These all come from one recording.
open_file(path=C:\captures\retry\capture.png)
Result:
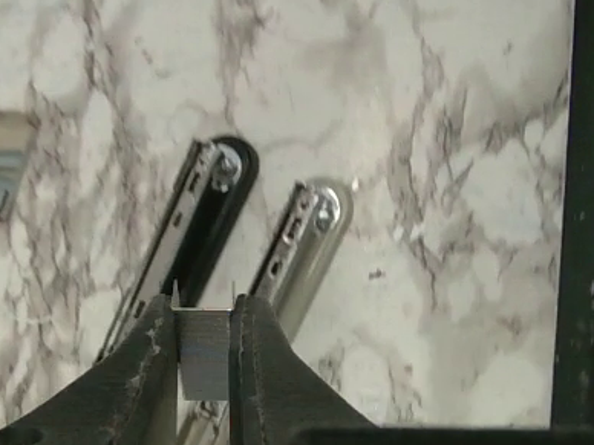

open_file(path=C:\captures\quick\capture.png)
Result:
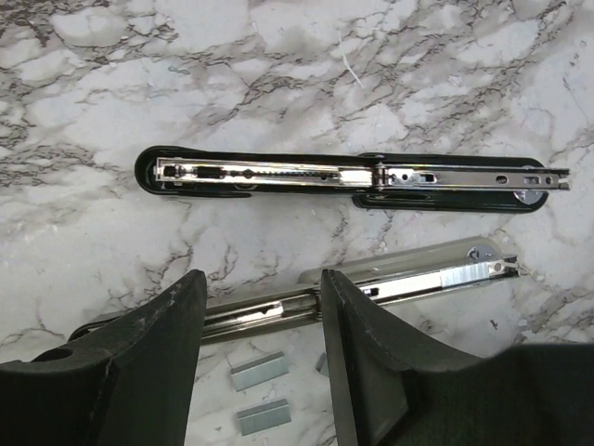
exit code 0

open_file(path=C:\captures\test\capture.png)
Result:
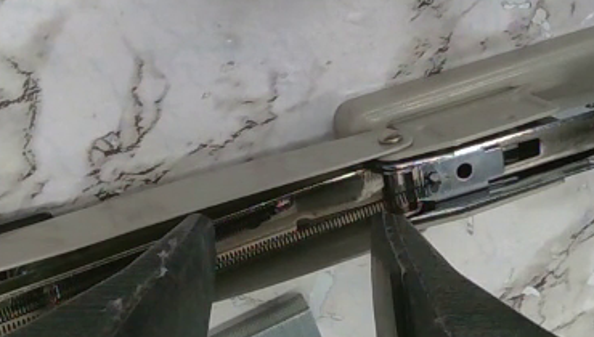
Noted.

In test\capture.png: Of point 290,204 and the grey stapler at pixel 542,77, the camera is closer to point 290,204.
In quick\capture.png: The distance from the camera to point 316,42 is 27 cm.
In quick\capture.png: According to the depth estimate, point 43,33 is 22 cm from the camera.
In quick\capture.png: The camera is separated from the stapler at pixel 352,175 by 25 cm.
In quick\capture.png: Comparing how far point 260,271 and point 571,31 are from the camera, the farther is point 571,31.
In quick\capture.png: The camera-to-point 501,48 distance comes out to 30 cm.
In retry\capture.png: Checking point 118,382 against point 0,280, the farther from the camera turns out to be point 0,280.
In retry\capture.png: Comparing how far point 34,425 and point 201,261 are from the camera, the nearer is point 34,425.
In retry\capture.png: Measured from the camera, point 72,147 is 44 cm away.
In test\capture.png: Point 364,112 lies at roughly 18 cm from the camera.
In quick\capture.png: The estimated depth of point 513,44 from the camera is 31 cm.
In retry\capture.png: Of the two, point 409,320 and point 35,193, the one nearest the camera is point 409,320.
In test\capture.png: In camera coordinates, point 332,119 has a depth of 18 cm.
